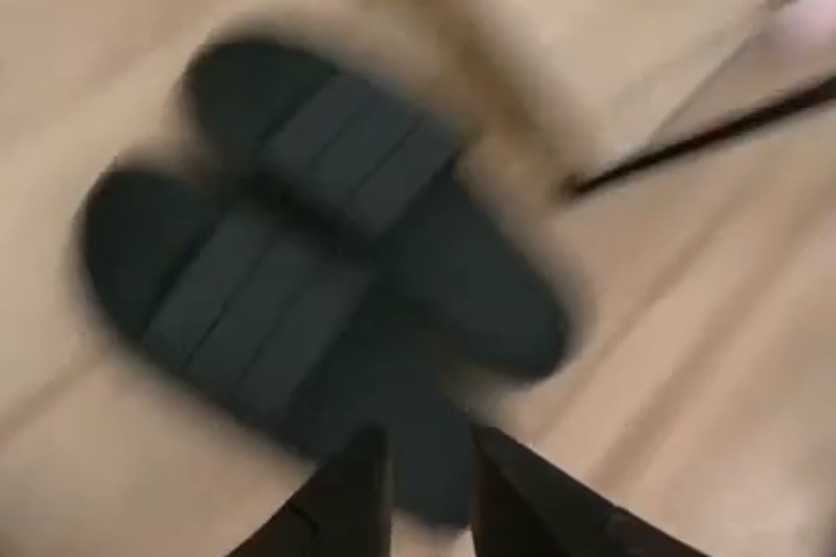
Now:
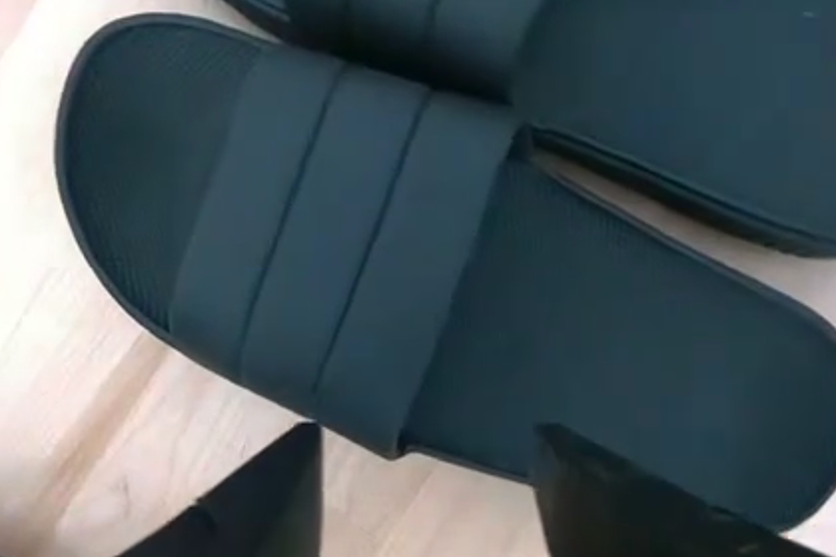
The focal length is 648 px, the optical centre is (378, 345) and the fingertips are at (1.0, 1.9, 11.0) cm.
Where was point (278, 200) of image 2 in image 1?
[231, 285]
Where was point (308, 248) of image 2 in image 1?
[244, 314]
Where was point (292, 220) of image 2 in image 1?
[237, 298]
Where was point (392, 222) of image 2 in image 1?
[293, 313]
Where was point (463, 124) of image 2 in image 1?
[340, 271]
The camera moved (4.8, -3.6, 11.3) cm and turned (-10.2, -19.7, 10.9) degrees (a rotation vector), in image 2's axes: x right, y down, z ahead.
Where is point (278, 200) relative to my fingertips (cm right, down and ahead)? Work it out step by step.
In image 1: (231, 285)
Lens distortion: small
Corrected for the turn = (231, 285) rotated by (10.2, 19.7, -10.9) degrees = (435, 176)
Disparity in x = 435 - 278 = 157 px
Pixels from centre = 435 - 378 = 57 px
Depth = (focal length * move right - pixels from centre * move ahead) / disparity = (648 * 4.8 - 57 * 11.3) / 157 = (3110.4 - 644.1) / 157 = 2466.3 / 157 = 15.7 cm
Right of the camera = (x - centre x) * depth / focal length = (278 - 378) * 15.7 / 648 = -2.4 cm
Down from the camera = (y - centre y) * depth / focal length = (200 - 345) * 15.7 / 648 = -3.5 cm
From the fingertips = (right, down, depth) - fingertips = (-2.4, -3.5, 15.7) - (1.0, 1.9, 11.0) = (-3.4, -5.4, 4.7) cm
Between the fingers? no
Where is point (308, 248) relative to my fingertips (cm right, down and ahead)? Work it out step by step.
In image 1: (244, 314)
Lens distortion: small
Corrected for the turn = (244, 314) rotated by (10.2, 19.7, -10.9) degrees = (453, 202)
Disparity in x = 453 - 308 = 145 px
Pixels from centre = 453 - 378 = 75 px
Depth = (focal length * move right - pixels from centre * move ahead) / disparity = (648 * 4.8 - 75 * 11.3) / 145 = (3110.4 - 847.5) / 145 = 2262.9 / 145 = 15.6 cm
Right of the camera = (x - centre x) * depth / focal length = (308 - 378) * 15.6 / 648 = -1.7 cm
Down from the camera = (y - centre y) * depth / focal length = (248 - 345) * 15.6 / 648 = -2.3 cm
From the fingertips = (right, down, depth) - fingertips = (-1.7, -2.3, 15.6) - (1.0, 1.9, 11.0) = (-2.7, -4.2, 4.6) cm
Between the fingers? no
